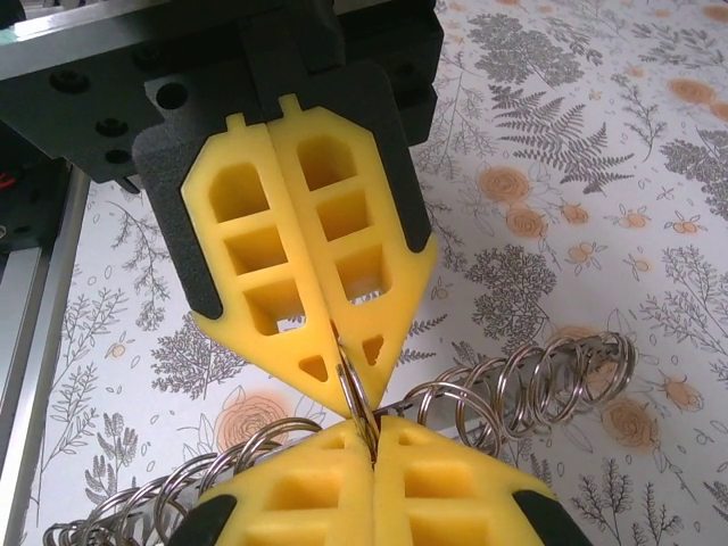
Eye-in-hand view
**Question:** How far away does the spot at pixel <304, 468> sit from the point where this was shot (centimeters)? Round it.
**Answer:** It's 7 centimeters away.

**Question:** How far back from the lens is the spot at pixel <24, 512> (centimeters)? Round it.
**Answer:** Depth: 22 centimeters.

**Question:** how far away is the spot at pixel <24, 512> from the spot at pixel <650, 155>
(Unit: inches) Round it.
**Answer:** Approximately 19 inches.

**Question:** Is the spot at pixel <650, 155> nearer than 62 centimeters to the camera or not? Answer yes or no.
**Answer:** Yes

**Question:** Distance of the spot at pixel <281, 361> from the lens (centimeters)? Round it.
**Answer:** It's about 9 centimeters away.

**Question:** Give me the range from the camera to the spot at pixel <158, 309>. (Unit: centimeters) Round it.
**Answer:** It's roughly 28 centimeters from the lens.

